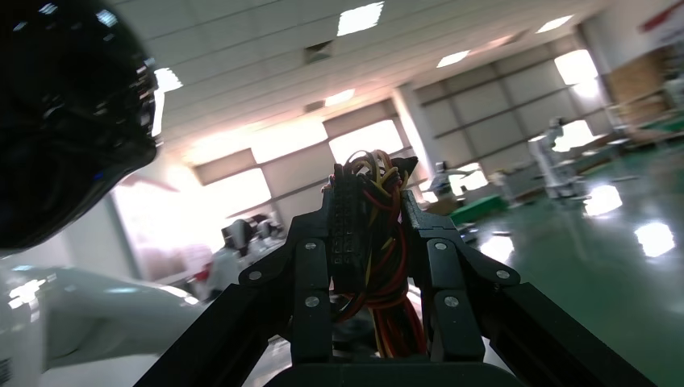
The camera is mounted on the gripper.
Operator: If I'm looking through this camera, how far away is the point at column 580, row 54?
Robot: about 786.4 centimetres
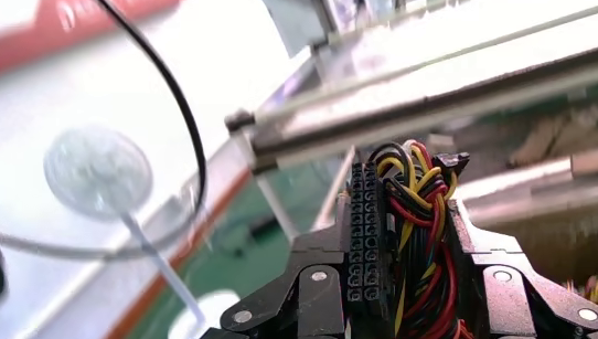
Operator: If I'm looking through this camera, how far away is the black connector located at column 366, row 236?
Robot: about 12.7 centimetres
